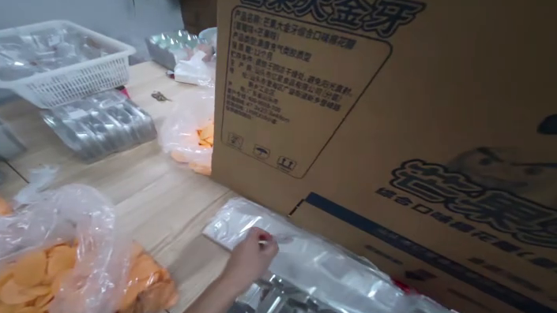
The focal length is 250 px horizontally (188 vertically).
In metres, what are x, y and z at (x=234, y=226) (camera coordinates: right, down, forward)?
(-0.096, 0.201, 0.522)

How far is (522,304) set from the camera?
404 mm

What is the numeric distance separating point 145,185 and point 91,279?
32.0 cm

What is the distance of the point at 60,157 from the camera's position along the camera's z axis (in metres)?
0.575

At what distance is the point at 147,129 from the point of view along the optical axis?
2.121 ft

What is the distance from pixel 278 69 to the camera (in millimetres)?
302

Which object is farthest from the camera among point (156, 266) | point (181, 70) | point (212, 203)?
point (181, 70)

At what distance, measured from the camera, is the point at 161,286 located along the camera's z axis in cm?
40.4

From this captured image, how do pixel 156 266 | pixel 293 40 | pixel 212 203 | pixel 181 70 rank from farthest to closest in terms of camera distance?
pixel 181 70 > pixel 212 203 > pixel 156 266 > pixel 293 40

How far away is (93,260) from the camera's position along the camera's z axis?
1.036 feet

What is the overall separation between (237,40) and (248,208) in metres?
0.437

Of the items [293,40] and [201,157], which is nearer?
[293,40]

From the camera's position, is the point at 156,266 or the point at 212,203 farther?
the point at 212,203

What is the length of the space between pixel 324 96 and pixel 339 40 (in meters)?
0.074

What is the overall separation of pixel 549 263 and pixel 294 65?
1.382 ft

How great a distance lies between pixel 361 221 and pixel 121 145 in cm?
61.2

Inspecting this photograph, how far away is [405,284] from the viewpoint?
507 mm

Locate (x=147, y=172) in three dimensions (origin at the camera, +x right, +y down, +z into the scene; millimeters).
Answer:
(-345, 55, 607)

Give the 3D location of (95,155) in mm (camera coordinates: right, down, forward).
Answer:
(-469, -5, 571)

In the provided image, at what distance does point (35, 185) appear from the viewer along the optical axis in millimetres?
506

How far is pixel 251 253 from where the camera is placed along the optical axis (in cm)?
33.4

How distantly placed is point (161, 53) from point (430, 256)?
45.80 inches

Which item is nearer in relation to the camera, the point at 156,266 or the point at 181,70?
the point at 156,266
